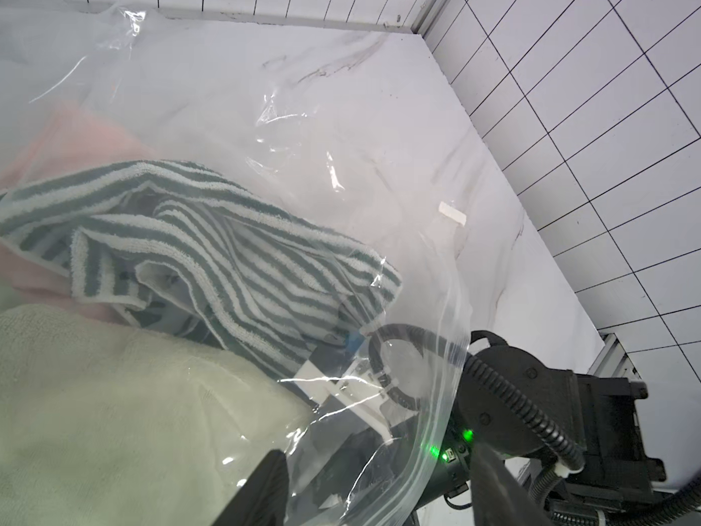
The z-distance from the camera to the point at (555,375) is 188 mm.
The z-distance from the camera to the point at (486,483) is 79 mm.
The z-distance from the camera to the point at (548,388) is 184 mm.
